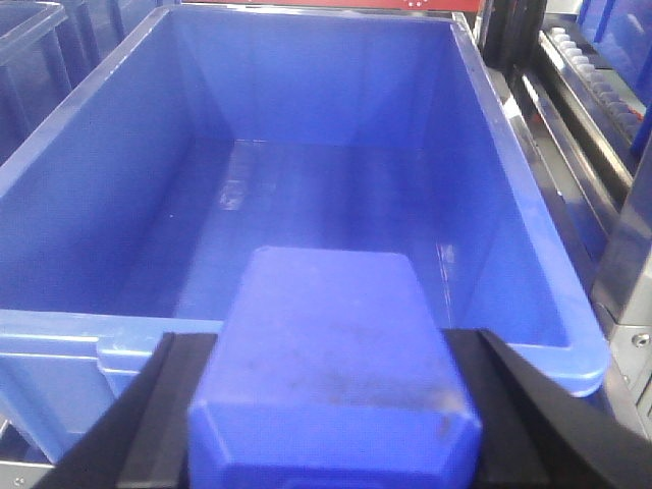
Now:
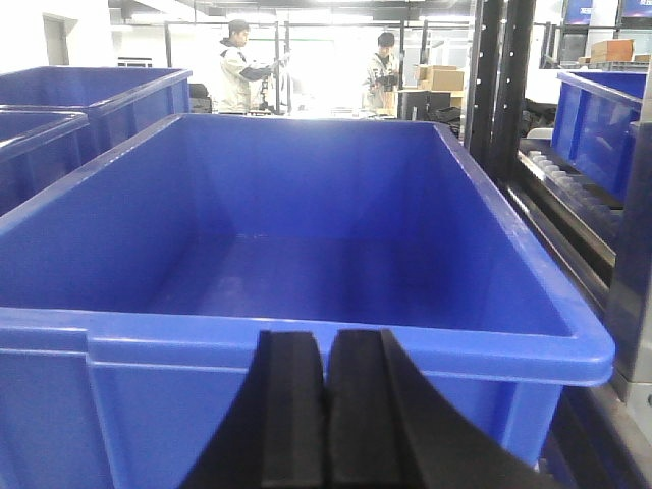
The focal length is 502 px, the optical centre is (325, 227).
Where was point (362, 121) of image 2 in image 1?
[370, 17]
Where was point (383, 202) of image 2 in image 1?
[390, 108]
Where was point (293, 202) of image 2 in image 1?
[295, 106]
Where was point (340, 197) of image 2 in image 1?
[344, 102]
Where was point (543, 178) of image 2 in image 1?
[562, 67]
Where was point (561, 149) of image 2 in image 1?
[587, 26]
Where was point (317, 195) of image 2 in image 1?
[319, 99]
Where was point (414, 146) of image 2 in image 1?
[426, 47]
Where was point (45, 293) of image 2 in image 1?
[47, 248]
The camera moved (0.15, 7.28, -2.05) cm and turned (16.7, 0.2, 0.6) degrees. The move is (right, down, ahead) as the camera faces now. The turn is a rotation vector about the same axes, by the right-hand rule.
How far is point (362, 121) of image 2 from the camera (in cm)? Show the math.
Match in image 1: (370, 17)
Lens distortion: small
Without the rotation = (370, 17) rotated by (-16.7, -0.2, -0.6) degrees = (364, 174)
Disparity in y = 174 - 121 = 53 px
Pixels from centre = 174 - 227 = -53 px
Depth = (focal length · move down - pixels from centre · move ahead) / disparity = (502 · 7.28 - (-53) · (-2.05)) / 53 = (3654.56 - 108.65) / 53 = 3545.91 / 53 = 66.9 cm
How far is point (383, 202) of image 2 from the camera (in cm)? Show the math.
Match in image 1: (390, 108)
Lens distortion: small
Without the rotation = (390, 108) rotated by (-16.7, -0.2, -0.6) degrees = (386, 256)
Disparity in y = 256 - 202 = 54 px
Pixels from centre = 256 - 227 = 29 px
Depth = (focal length · move down - pixels from centre · move ahead) / disparity = (502 · 7.28 - 29 · (-2.05)) / 54 = (3654.56 - (-59.45)) / 54 = 3714.01 / 54 = 68.8 cm
